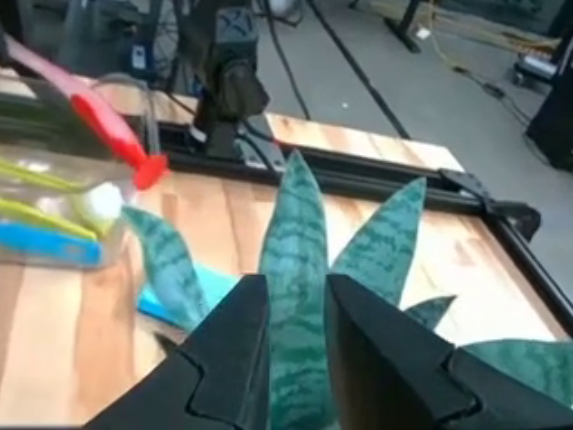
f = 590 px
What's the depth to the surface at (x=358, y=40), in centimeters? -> The estimated depth of the surface at (x=358, y=40) from the camera is 432.2 cm.
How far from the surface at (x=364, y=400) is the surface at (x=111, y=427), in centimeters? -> The estimated distance from the surface at (x=364, y=400) to the surface at (x=111, y=427) is 3.8 cm.
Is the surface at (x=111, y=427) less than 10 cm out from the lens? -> Yes
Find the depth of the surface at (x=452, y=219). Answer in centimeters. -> The depth of the surface at (x=452, y=219) is 75.6 cm.
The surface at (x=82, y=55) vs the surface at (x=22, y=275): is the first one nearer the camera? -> No
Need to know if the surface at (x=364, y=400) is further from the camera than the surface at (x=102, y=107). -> No
